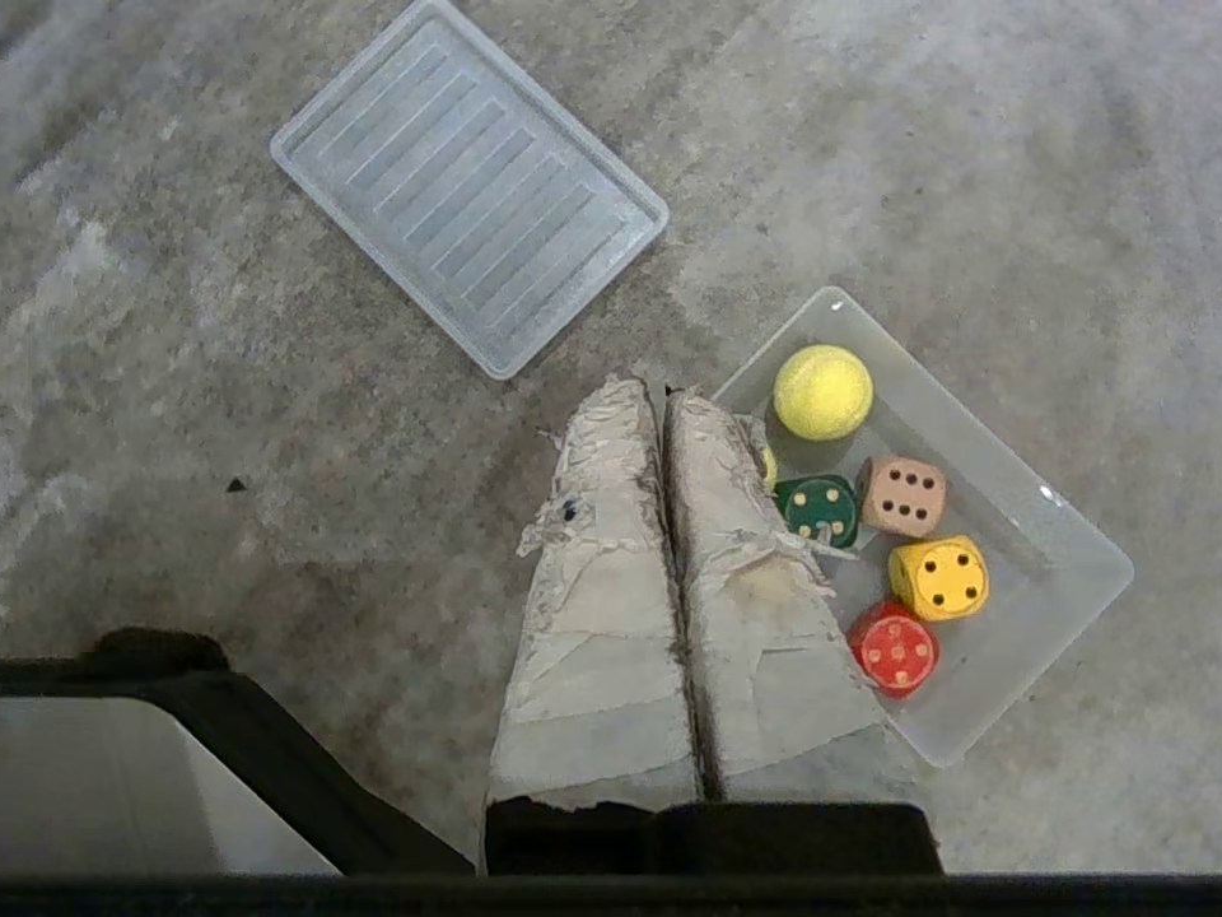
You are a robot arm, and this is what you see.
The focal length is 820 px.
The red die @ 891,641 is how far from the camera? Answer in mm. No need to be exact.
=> 522
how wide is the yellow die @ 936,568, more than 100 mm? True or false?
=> False
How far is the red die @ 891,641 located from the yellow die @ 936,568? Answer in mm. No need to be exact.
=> 55
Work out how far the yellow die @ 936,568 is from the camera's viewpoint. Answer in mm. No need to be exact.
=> 524
